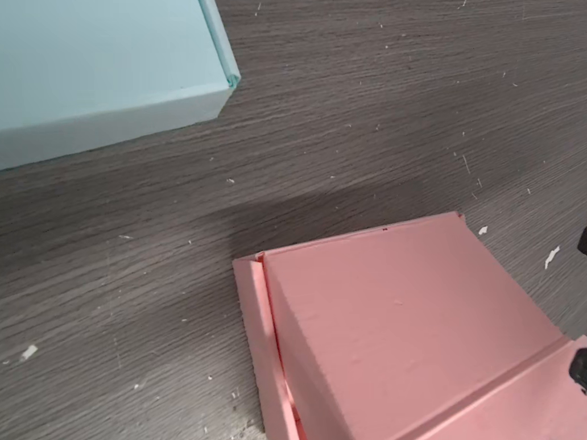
distance camera to pixel (81, 113) (centimeters): 16.7
pixel (21, 289) distance from lens (centimeters): 18.7
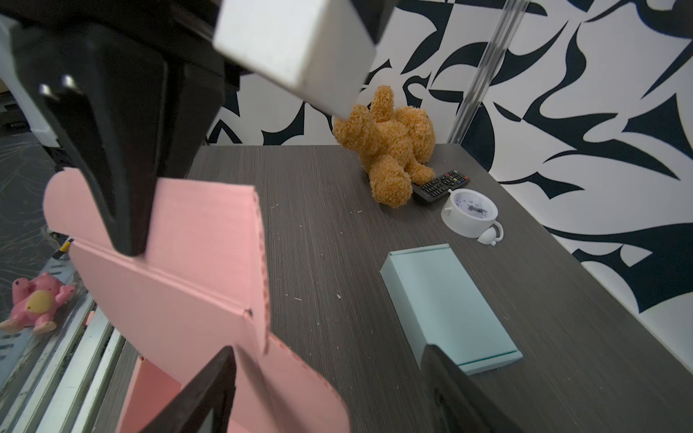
distance camera to pixel (300, 247) (centimeters): 39.8
pixel (212, 364) distance from lens (centimeters): 8.1
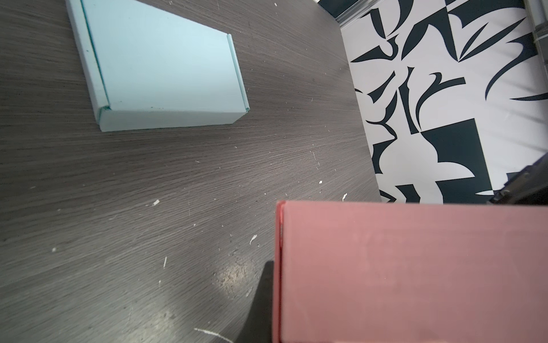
distance camera to pixel (86, 30) (centimeters): 15.0
pixel (277, 125) distance from lens (centimeters): 36.3
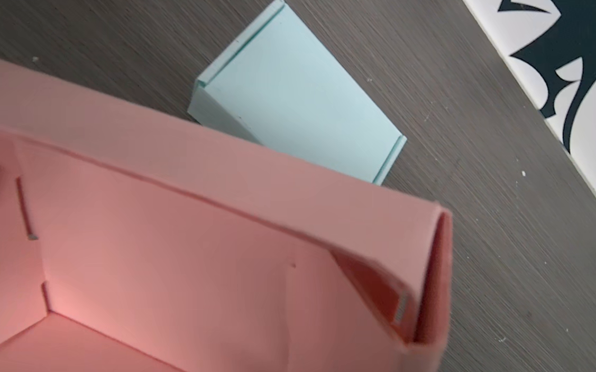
distance camera to pixel (58, 25) (centimeters): 27.4
pixel (81, 341) distance from lens (centimeters): 15.8
